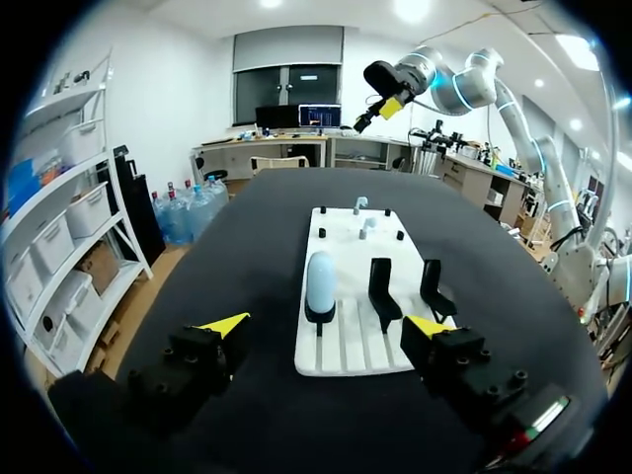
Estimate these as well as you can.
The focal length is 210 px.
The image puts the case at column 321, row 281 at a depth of 16.3 centimetres.
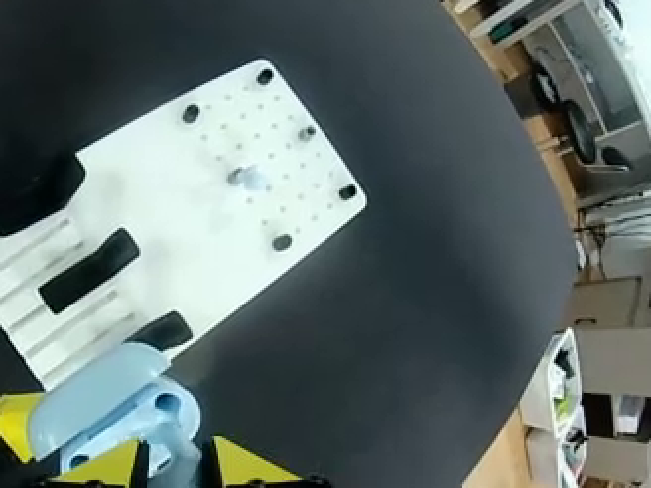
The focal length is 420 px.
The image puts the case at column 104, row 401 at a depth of 9.5 centimetres.
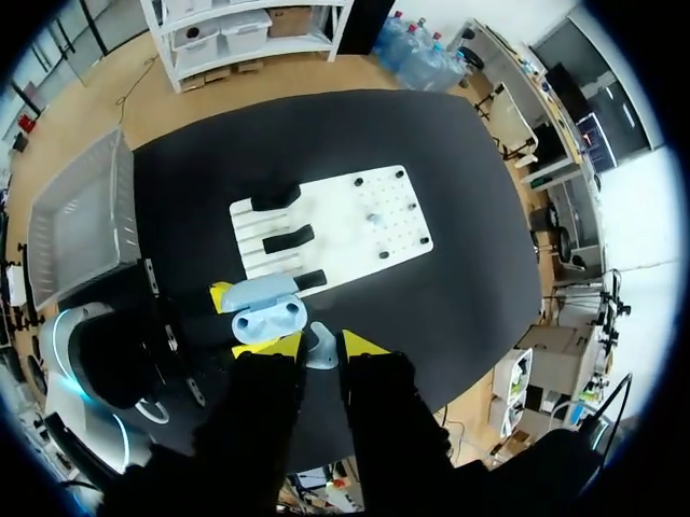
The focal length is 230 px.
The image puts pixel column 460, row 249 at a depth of 38.4 centimetres.
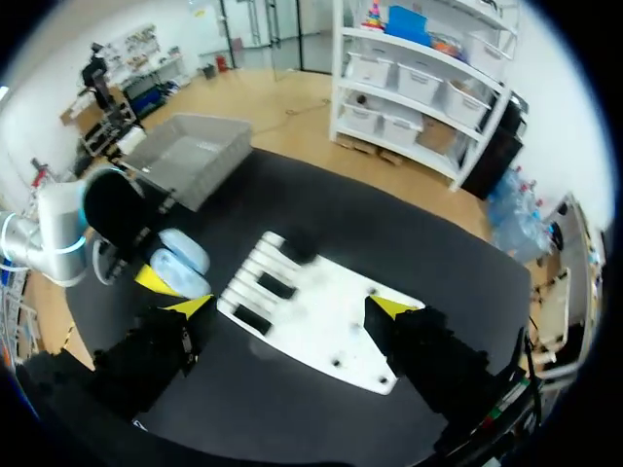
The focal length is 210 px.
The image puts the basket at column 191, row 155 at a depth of 49.2 centimetres.
